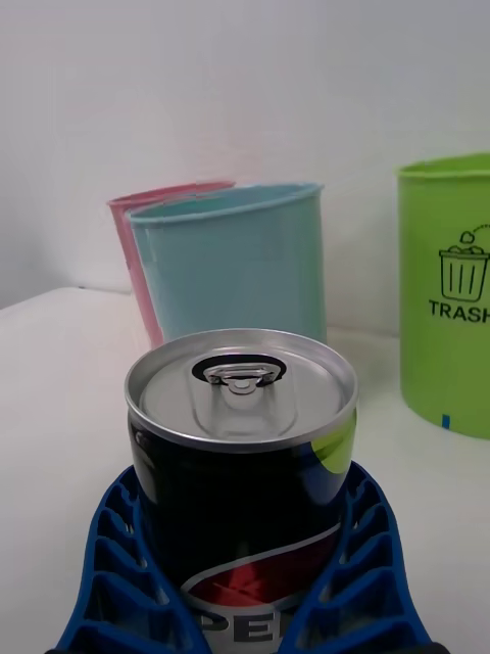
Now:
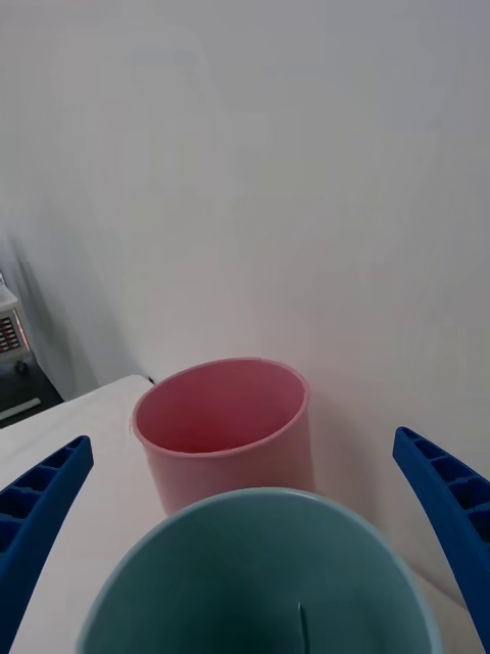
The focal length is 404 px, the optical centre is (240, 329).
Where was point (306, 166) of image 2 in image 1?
[216, 19]
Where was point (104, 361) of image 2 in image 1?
[22, 296]
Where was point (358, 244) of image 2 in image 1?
[257, 71]
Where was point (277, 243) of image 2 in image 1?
[197, 92]
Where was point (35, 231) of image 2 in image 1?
out of view
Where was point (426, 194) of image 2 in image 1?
[295, 19]
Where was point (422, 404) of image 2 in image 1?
[308, 181]
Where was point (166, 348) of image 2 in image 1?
[98, 241]
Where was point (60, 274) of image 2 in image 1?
out of view
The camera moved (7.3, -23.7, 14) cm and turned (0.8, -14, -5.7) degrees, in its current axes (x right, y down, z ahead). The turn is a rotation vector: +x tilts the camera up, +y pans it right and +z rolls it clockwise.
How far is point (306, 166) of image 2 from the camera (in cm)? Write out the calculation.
In image 1: (216, 19)
Lens distortion: too large to triangulate
Estimated depth ≈ 35.8 cm
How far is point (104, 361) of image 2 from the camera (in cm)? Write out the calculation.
In image 1: (22, 296)
Lens distortion: small
With the camera's turn undone = (22, 296) rotated by (-0.8, 14, 5.7) degrees = (140, 290)
Shift in y = 290 − 361 = -71 px
Pixels from centre = 290 − 329 = -39 px
Depth = (focal length × move down − pixels from centre × move ahead) ÷ shift = (404 × (-23.7) − (-39) × 14) ÷ (-71) = (-9574.8 − (-546)) ÷ (-71) = -9028.8 ÷ (-71) = 127.2 cm
